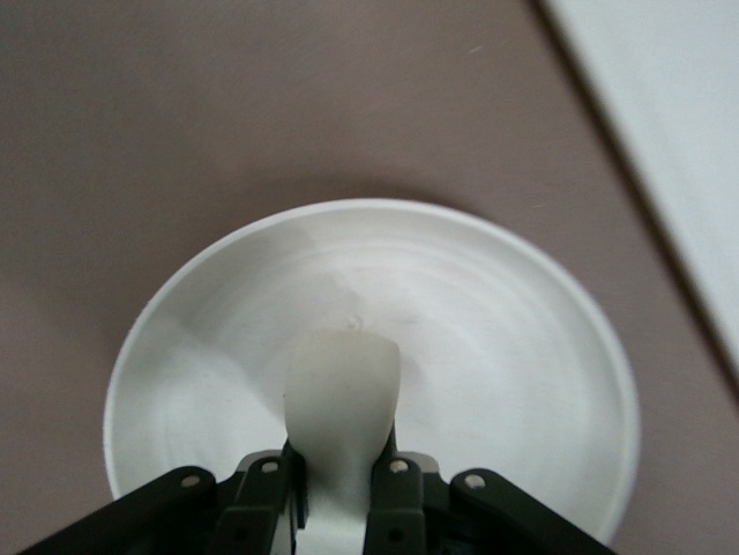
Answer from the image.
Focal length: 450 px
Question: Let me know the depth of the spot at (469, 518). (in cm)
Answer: 10.3 centimetres

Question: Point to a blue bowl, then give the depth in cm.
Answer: blue bowl not visible

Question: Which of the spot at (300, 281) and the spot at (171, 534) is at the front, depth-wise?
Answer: the spot at (171, 534)

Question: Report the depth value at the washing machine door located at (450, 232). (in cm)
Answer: not in this picture

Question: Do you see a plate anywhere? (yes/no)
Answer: yes

